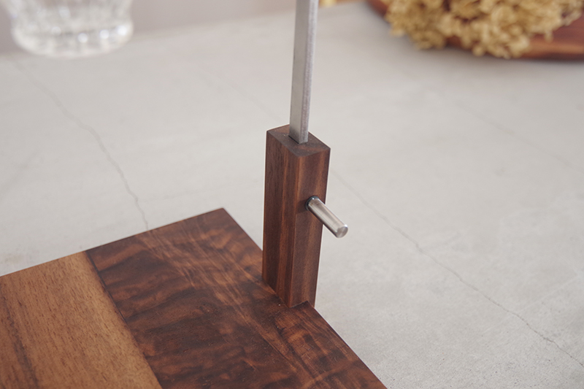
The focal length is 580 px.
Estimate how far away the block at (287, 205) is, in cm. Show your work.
Opposite edges: (288, 127), (282, 301)
True span ≈ 8.4 cm
Apparent span = √((288 − 282)² + (301 − 127)²) = 174 px
Distance from the camera = focal length × true span / apparent span = 580 × 8.4 / 174 = 28.0 cm
